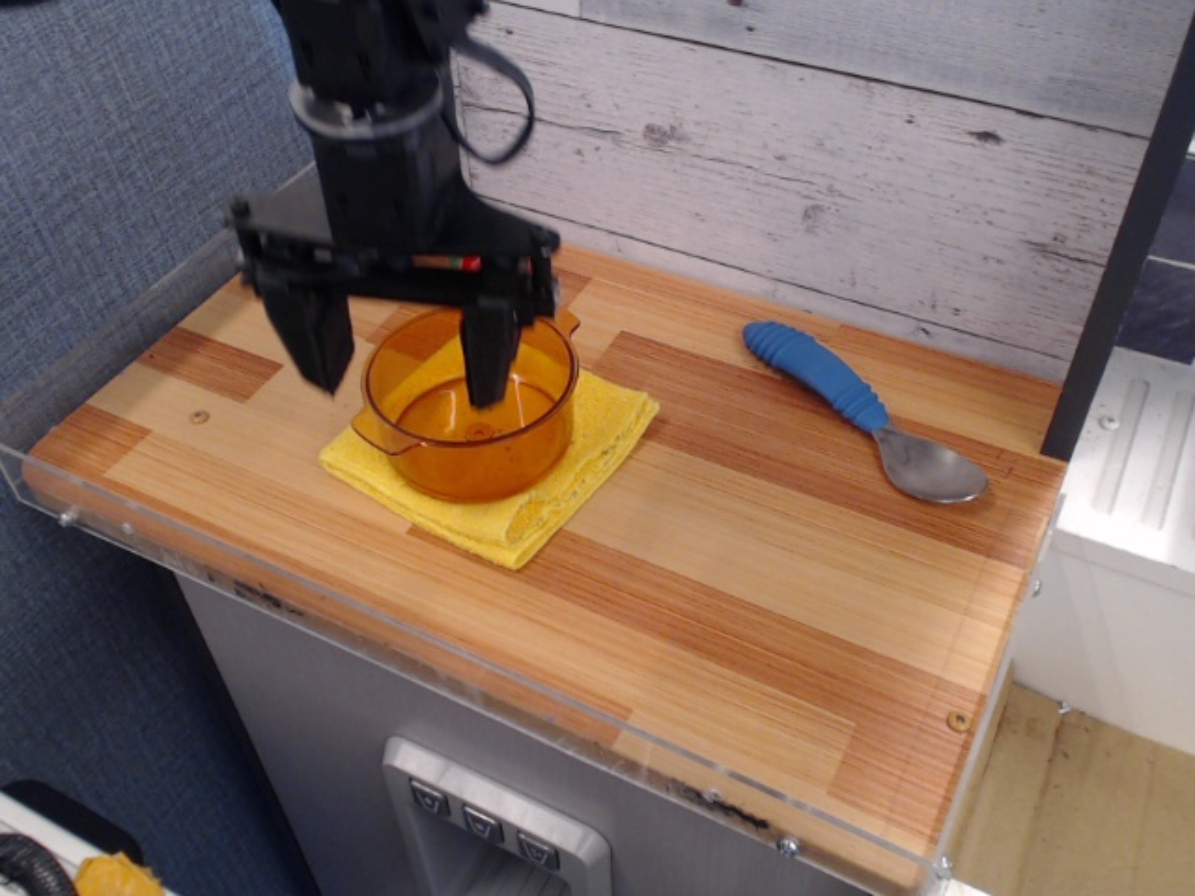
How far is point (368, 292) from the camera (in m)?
0.352
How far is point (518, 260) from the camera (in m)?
0.342
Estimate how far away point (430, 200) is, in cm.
32.8
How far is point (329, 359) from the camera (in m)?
0.375
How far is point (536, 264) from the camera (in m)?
0.336
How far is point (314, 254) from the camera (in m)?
0.355
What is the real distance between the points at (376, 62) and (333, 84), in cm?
1.7
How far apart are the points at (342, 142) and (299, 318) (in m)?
0.067
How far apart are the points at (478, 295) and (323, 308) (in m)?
0.060
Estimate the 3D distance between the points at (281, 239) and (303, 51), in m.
0.074
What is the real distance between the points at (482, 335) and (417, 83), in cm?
7.7
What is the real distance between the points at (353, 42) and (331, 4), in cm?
1.0
